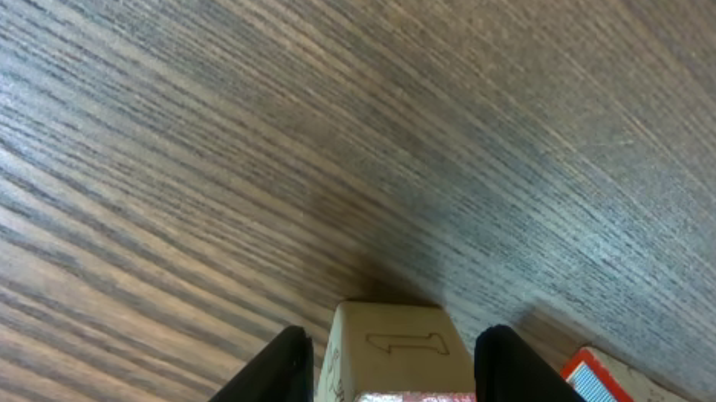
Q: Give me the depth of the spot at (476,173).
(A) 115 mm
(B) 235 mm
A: A
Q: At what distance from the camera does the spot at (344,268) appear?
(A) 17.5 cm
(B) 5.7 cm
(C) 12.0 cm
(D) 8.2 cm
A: C
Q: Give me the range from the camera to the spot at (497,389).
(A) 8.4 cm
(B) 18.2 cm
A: A
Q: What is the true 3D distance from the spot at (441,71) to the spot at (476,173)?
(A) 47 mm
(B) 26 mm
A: B
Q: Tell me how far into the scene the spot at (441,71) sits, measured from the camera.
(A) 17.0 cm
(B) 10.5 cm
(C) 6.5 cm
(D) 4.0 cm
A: B
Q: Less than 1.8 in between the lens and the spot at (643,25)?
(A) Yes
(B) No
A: B
